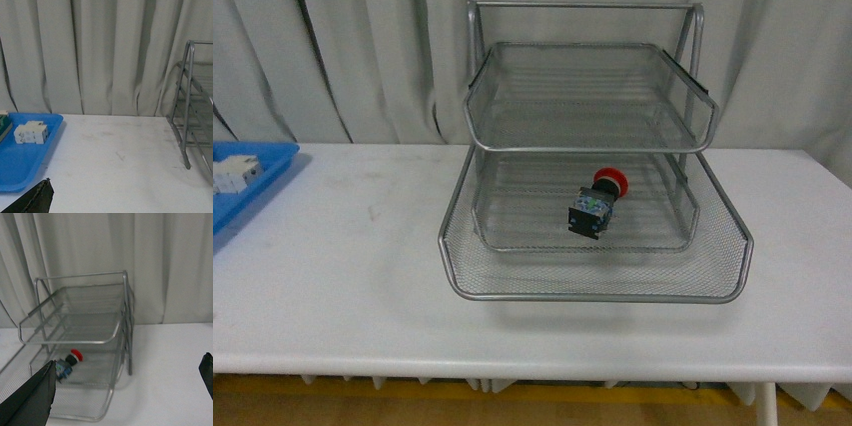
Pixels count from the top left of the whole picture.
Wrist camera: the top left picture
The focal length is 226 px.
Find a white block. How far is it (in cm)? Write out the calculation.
Location: (30, 132)
Opposite edges: (14, 132), (47, 132)
Size in pixels = 47 − 14 = 33 px
Real size ≈ 8.1 cm
Distance from the camera = focal length × real size / size in pixels = 226 × 8.1 / 33 = 55.5 cm
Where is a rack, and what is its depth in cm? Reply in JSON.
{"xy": [187, 108], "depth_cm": 51.4}
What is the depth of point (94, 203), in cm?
42.7
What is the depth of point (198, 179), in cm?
49.0
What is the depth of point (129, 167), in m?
0.522
